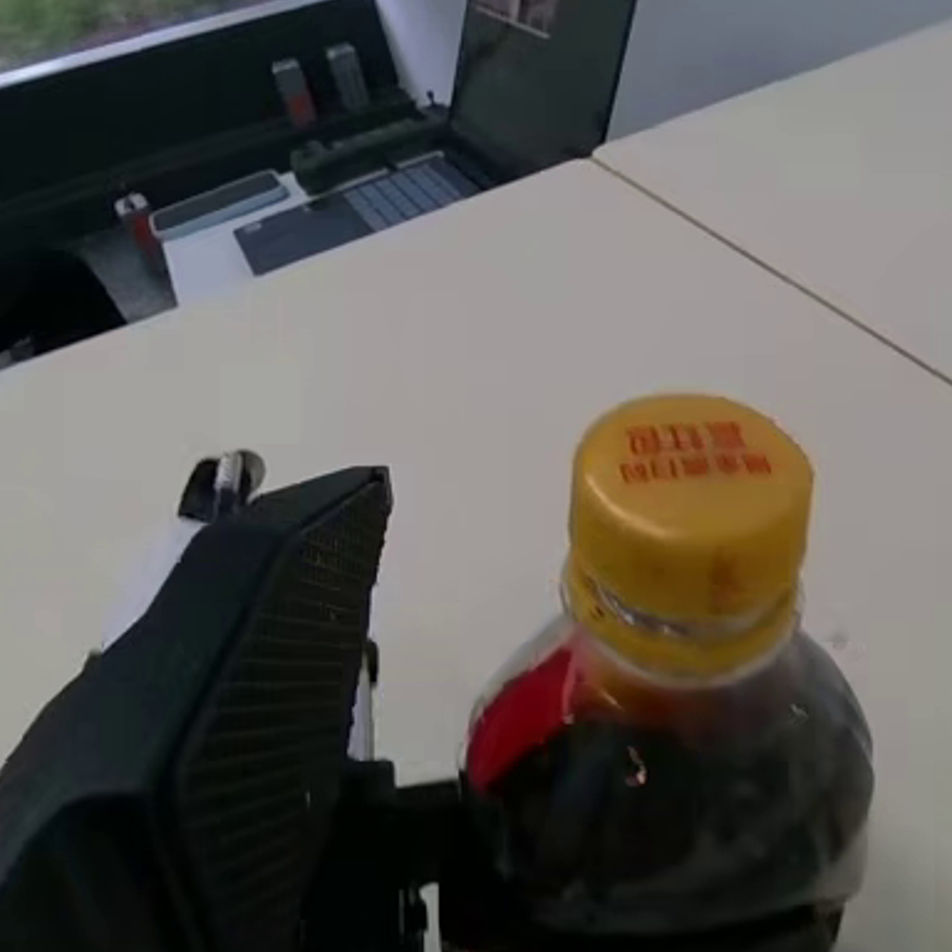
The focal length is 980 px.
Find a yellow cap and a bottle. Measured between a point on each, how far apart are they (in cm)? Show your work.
Yellow cap: pixel (692, 489), depth ≈ 9.5 cm
Bottle: pixel (670, 749), depth ≈ 11.1 cm
Difference across the image ≈ 3.1 cm
Depth difference = 11.1 − 9.5 = 1.6 cm
Total distance = √(difference across the image² + depth difference²) = √(3.1² + 1.6²) = 3.5 cm
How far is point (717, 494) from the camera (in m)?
0.10
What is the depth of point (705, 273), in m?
0.48
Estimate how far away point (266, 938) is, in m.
0.07
